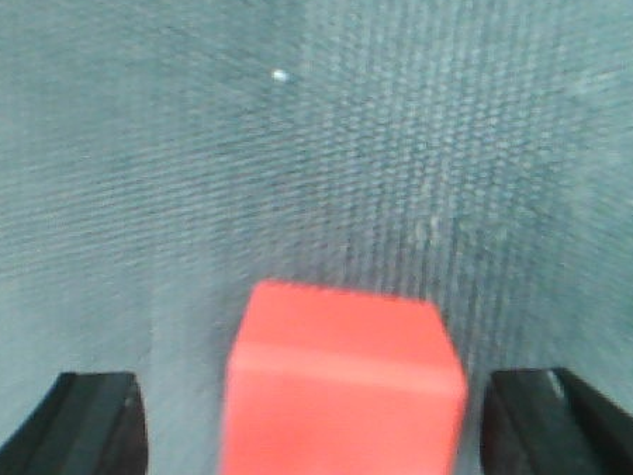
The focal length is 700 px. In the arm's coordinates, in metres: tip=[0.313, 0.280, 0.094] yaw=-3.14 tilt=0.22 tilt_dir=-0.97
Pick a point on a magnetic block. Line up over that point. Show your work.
Magnetic block: pixel (339, 449)
Where the gripper would land: (305, 401)
Error right in the picture ≈ 0.007 m
Error up in the picture ≈ 0.002 m
Picture right, in the arm's axes = (cos(yaw), sin(yaw)) = (cos(-3.14), sin(-3.14)) = (-1.000, -0.002)
Picture up, in the arm's axes = (-sin(yaw), cos(yaw)) = (0.002, -1.000)
Move = error right · picture right + error up · picture up = 0.007 · (-1.000, -0.002) + 0.002 · (0.002, -1.000) = (-0.007, -0.002) m
Target = tip + move = (0.313, 0.280) + (-0.007, -0.002) = (0.306, 0.278) m
Distance to move = √((-0.007)² + (-0.002)²) = 0.007 m
Lined up before the move (within 0.02 m)? 0.007 < 0.02, so yes
